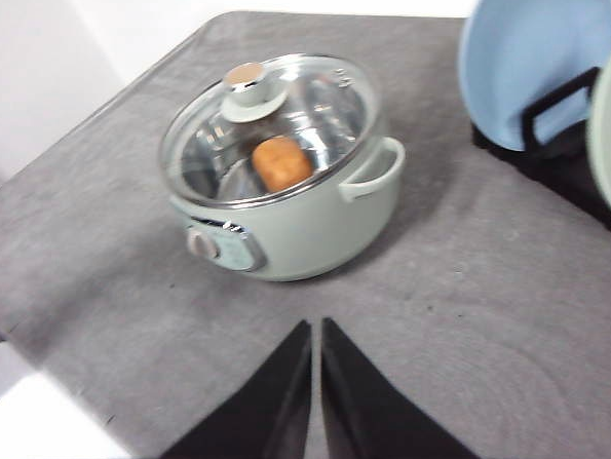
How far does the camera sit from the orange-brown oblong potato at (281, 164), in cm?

The camera is 49.3 centimeters from the orange-brown oblong potato at (281, 164).

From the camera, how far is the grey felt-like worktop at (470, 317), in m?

0.422 meters or so.

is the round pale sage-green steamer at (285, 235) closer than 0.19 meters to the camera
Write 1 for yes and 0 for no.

0

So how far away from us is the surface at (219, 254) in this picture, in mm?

Close to 460 millimeters.

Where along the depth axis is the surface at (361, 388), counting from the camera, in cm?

Its depth is about 8.1 centimeters.

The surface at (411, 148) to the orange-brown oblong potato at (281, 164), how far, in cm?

Approximately 19.4 centimeters.

